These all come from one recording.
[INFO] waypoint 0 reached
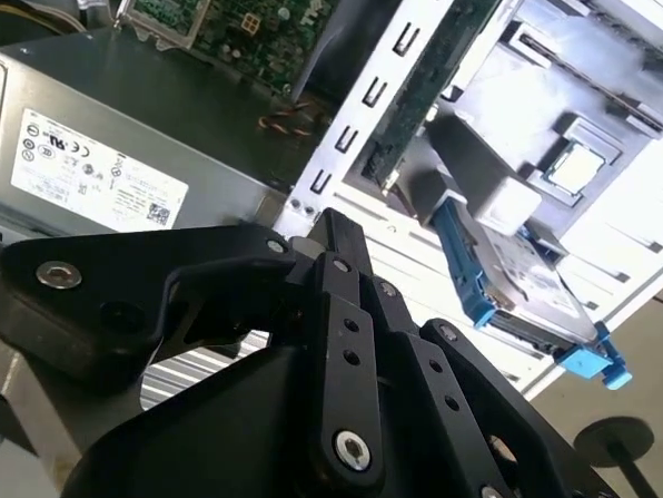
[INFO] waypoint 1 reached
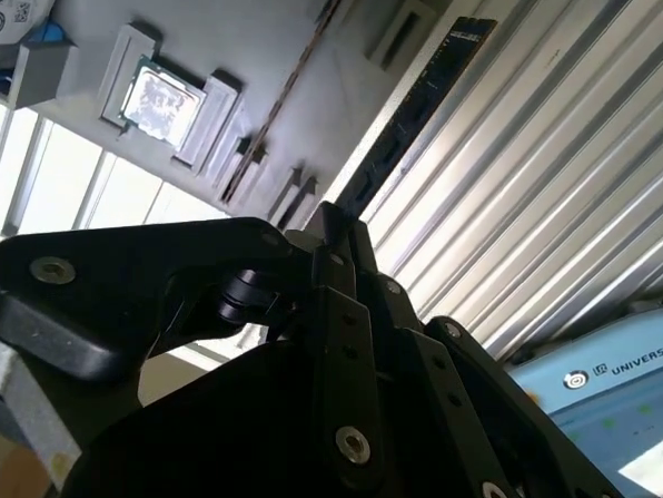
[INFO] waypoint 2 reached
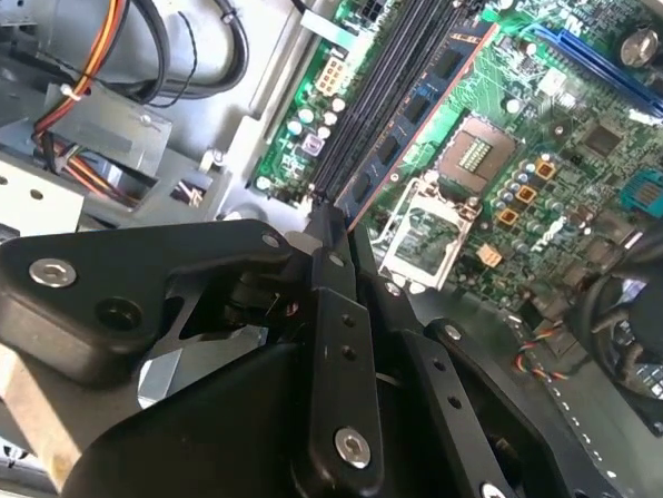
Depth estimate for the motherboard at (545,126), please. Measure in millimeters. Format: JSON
{"result_mm": 276}
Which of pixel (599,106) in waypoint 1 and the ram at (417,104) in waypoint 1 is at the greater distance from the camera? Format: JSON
{"result": "pixel (599,106) in waypoint 1"}
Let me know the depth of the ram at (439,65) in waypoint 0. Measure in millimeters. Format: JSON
{"result_mm": 273}
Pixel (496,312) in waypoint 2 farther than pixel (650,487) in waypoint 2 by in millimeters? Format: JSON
{"result_mm": 125}
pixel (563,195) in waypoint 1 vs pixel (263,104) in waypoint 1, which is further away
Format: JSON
{"result": "pixel (563,195) in waypoint 1"}
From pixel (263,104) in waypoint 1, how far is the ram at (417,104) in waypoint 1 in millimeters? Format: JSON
{"result_mm": 128}
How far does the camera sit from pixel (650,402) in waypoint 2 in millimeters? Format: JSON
{"result_mm": 219}
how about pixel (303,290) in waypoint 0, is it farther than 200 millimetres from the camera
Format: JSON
{"result": false}
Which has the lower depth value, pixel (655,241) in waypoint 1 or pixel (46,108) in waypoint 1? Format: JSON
{"result": "pixel (46,108) in waypoint 1"}
